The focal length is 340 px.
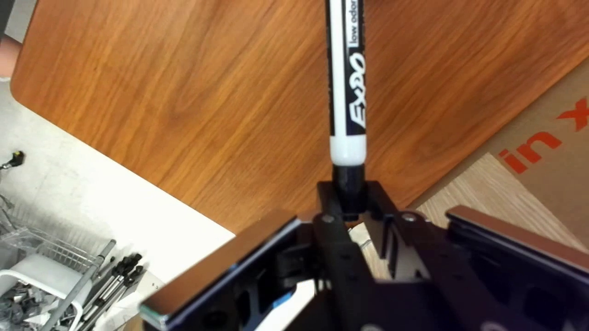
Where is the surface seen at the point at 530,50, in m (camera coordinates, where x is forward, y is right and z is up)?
(0.233, 0.163, 0.080)

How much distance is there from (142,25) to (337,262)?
239 millimetres

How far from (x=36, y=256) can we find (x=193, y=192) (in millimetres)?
1270

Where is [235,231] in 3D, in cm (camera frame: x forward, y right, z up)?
(33.7, -5.9, -6.5)

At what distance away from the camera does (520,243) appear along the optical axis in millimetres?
107

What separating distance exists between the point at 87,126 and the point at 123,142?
0.03m

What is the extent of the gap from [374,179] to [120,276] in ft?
4.51

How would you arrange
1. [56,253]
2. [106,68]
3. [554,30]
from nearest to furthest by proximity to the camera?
[554,30] < [106,68] < [56,253]

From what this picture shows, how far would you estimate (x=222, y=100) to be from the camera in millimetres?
272

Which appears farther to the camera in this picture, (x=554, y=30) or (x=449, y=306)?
(x=554, y=30)

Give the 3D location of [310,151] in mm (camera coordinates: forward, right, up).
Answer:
(286, 14, 13)

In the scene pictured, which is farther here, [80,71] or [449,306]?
[80,71]

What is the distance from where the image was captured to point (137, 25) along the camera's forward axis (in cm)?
25.0

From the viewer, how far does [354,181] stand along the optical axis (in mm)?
155

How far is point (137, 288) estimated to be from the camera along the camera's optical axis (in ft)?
4.55

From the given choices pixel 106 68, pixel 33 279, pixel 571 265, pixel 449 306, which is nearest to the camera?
pixel 449 306

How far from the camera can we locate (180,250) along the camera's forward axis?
1388 millimetres

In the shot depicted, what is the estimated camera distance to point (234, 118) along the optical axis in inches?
10.95

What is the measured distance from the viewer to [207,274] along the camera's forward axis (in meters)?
0.10

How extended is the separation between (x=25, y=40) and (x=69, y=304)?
1243 mm

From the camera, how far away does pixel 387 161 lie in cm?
28.4

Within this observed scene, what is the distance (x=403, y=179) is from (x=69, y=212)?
4.709ft

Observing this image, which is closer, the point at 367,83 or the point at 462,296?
the point at 462,296
